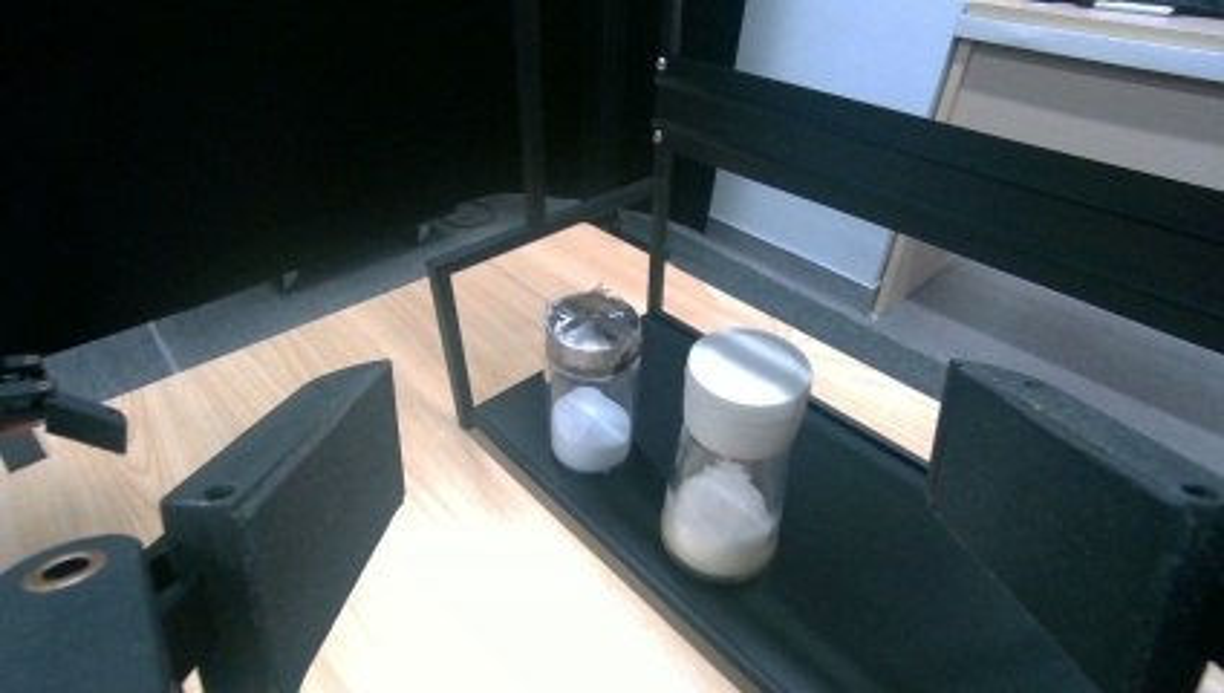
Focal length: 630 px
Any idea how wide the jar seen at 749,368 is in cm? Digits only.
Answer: 5.2
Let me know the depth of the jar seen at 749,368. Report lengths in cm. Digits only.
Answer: 28.2
